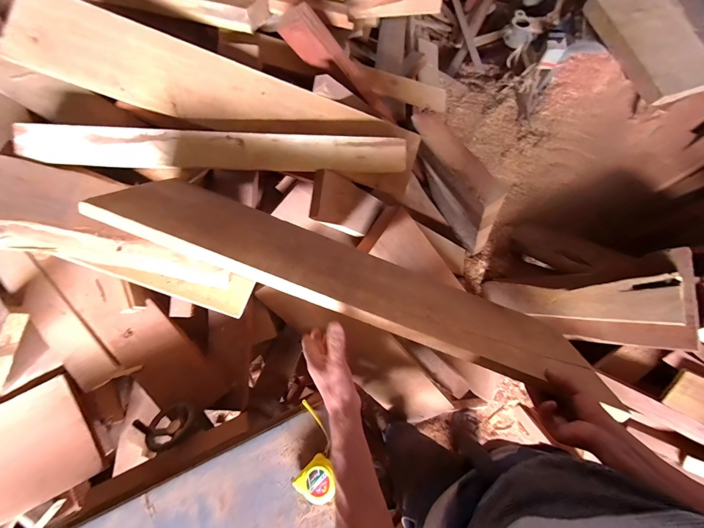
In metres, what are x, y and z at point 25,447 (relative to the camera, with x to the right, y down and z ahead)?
(-0.916, 0.517, 0.851)

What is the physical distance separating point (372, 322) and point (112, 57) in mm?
837

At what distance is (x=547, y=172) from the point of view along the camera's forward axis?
1.380m

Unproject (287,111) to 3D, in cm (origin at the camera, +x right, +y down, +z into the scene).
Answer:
(-16.7, -39.0, 77.7)

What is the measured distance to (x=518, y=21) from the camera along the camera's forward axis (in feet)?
3.979

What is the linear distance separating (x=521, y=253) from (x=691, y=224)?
609 millimetres

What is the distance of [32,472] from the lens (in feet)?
2.825

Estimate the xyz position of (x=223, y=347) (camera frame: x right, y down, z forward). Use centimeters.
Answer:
(-33.7, 22.0, 79.6)

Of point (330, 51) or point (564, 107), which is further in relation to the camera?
point (564, 107)

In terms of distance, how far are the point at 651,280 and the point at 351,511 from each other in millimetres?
1070

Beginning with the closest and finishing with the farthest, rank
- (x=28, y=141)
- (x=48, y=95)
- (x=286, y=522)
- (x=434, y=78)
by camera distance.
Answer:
(x=286, y=522) → (x=28, y=141) → (x=48, y=95) → (x=434, y=78)

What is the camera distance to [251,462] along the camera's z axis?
0.573 m

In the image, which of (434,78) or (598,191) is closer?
(598,191)

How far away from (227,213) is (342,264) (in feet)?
0.889

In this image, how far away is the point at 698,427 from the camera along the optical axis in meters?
0.851

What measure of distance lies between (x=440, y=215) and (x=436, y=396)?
734mm

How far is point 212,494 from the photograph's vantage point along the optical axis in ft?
1.840

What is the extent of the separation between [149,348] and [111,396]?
1.541 feet

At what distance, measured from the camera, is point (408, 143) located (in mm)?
816

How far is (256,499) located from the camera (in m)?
0.563

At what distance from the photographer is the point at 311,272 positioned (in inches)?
21.97

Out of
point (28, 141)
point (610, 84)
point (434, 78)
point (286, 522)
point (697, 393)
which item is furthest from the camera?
point (434, 78)

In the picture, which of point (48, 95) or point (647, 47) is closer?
point (48, 95)
